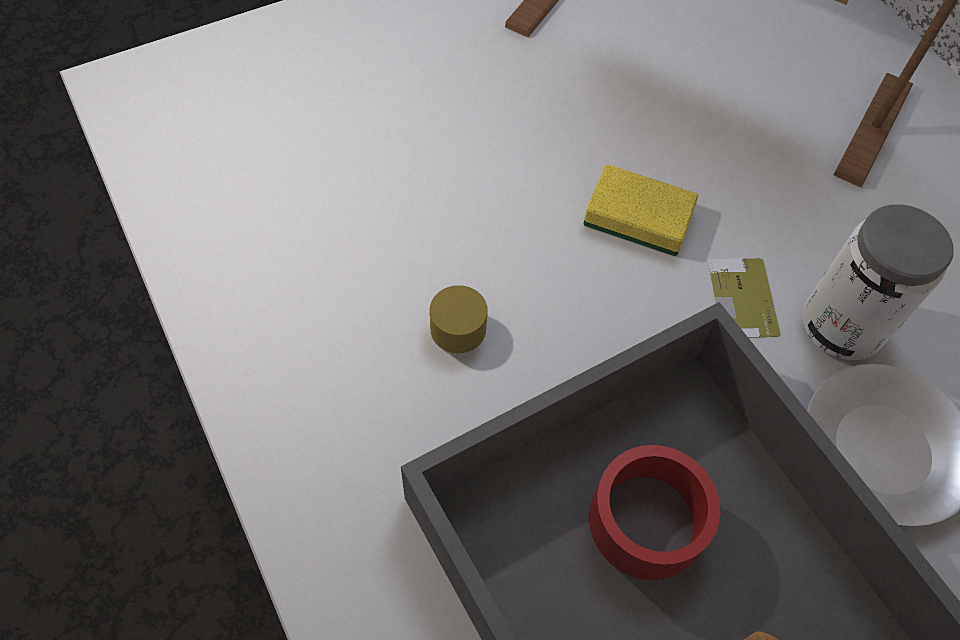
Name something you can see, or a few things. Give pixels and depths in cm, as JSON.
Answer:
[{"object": "jar", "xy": [877, 281], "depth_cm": 72.0}]

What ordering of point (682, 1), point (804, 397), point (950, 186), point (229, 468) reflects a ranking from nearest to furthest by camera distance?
point (229, 468), point (804, 397), point (950, 186), point (682, 1)

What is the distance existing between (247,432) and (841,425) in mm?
511

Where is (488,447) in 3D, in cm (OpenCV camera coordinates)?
(0.7, 10.0, 71.4)

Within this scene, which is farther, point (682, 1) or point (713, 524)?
point (682, 1)

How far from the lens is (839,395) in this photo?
79.1cm

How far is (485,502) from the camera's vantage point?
0.744m

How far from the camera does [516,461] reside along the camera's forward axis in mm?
762

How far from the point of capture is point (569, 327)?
2.726ft

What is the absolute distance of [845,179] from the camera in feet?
3.027

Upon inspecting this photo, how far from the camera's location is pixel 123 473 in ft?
5.495

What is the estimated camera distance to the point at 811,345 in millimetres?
830

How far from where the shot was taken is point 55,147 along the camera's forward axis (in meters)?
2.047

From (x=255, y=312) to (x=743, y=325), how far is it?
44.8 cm

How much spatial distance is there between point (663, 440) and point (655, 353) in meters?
0.083

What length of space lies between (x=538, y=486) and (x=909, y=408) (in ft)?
1.098

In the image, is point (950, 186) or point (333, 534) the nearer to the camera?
point (333, 534)

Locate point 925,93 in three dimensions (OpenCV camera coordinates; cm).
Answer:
(48.6, -24.7, 99.0)
